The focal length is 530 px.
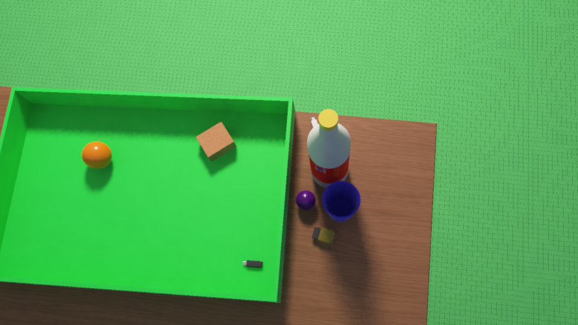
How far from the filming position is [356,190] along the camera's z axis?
97.7 cm

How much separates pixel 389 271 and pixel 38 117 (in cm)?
83.1

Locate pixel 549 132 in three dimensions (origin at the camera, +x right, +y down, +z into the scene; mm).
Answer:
(906, -106, 1835)

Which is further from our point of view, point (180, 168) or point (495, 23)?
point (495, 23)

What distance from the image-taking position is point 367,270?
3.389 feet

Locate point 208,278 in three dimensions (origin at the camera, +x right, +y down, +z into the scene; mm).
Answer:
(-161, 231, 1050)

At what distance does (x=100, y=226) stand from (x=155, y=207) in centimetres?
11.9

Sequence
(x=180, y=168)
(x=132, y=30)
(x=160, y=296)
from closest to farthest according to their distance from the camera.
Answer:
1. (x=160, y=296)
2. (x=180, y=168)
3. (x=132, y=30)

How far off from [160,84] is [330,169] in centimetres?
123.9

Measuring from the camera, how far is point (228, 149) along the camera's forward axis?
3.646 feet

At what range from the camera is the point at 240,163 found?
111.2 centimetres

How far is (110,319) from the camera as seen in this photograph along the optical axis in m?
1.046

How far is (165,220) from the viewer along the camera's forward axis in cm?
109.1

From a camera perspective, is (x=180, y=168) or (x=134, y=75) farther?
(x=134, y=75)

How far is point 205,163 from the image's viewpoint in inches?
44.04

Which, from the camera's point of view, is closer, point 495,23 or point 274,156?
point 274,156

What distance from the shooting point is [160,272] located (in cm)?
106.2

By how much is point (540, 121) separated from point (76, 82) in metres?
1.715

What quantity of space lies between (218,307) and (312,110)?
1.034 metres

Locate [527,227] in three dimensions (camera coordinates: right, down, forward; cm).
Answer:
(78.9, 21.5, 175.1)

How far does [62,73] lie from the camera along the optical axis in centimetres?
205.5

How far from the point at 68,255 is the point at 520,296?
1361 millimetres

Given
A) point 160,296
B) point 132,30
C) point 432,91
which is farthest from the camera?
point 132,30
